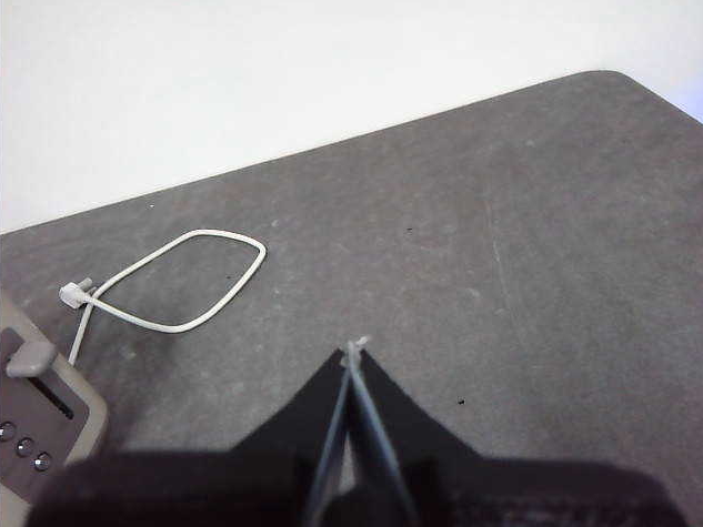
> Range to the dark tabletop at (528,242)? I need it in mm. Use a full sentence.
The dark tabletop at (528,242) appears at a camera distance of 520 mm.
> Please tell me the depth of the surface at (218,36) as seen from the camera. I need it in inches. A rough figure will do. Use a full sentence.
Seen from the camera, the surface at (218,36) lies at a depth of 28 in.
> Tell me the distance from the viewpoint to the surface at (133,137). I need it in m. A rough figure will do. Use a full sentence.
Along the camera's viewing axis, the surface at (133,137) is 0.78 m out.
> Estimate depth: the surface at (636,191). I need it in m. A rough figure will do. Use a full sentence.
The surface at (636,191) lies at roughly 0.54 m from the camera.
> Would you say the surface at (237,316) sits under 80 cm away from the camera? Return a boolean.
True
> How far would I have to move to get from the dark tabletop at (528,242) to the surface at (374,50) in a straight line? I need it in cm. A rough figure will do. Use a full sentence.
From the dark tabletop at (528,242) to the surface at (374,50) it is 39 cm.
